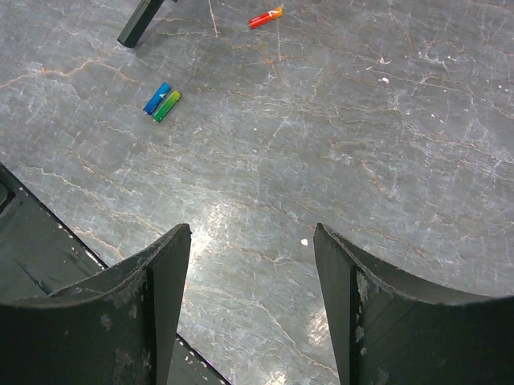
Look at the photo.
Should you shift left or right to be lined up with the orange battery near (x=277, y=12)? Should be right.
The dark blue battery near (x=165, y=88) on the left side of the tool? Yep.
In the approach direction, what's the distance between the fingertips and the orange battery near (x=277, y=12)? Around 33.0 cm to go.
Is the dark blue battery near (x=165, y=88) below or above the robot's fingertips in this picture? In the picture, the dark blue battery near (x=165, y=88) is above the robot's fingertips.
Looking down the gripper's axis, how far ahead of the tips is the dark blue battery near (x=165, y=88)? I'd say 25.5 cm.
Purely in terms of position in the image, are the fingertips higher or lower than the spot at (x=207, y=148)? In the image, the fingertips appear lower than the spot at (x=207, y=148).
